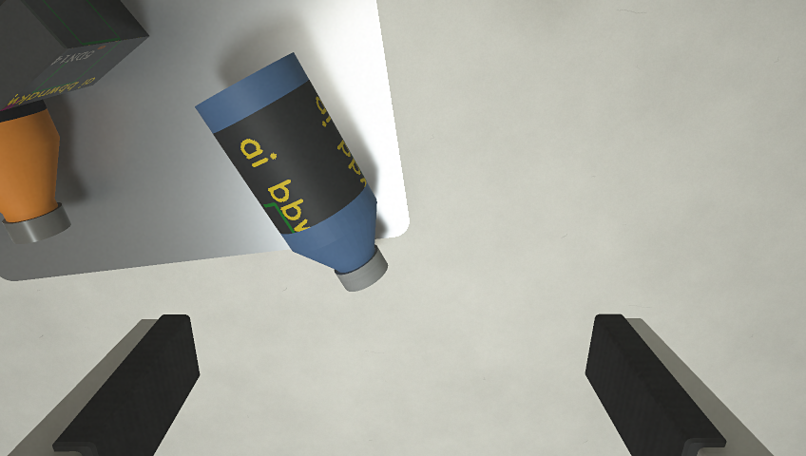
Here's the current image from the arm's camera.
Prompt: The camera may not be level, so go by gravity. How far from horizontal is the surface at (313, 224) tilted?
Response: 1 deg.

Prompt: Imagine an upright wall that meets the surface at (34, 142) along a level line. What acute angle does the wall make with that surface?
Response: 15 deg.

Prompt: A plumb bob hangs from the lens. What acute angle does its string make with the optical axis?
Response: 26 deg.

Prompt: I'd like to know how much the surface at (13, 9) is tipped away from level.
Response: 0 deg.

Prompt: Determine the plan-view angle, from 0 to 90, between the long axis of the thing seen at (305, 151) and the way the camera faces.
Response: 30 deg.

